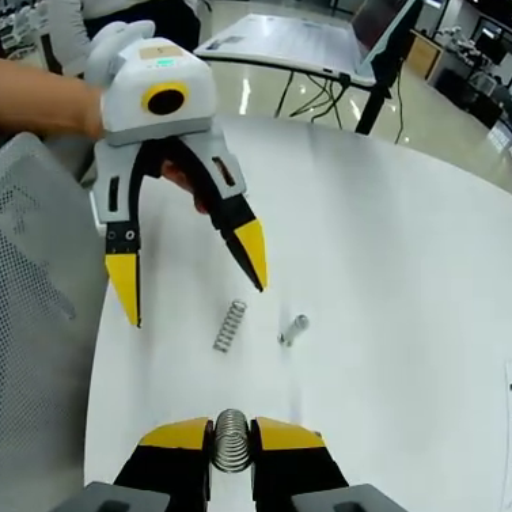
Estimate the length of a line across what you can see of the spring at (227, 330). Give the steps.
True size ≈ 5.5 cm
Endpoints: (219, 350), (241, 301)
Size in the image = √((241 - 219)² + (350 - 301)²) = 54 px
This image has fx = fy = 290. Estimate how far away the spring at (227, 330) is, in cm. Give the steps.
Distance from the camera = focal length · true size / size in the image = 290 · 5.5 / 54 = 29.5 cm
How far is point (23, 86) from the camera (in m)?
0.17
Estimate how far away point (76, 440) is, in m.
0.30
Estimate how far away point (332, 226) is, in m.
0.35
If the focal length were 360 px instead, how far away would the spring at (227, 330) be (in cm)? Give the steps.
Distance from the camera = focal length · true size / size in the image = 360 · 5.5 / 54 = 36.7 cm
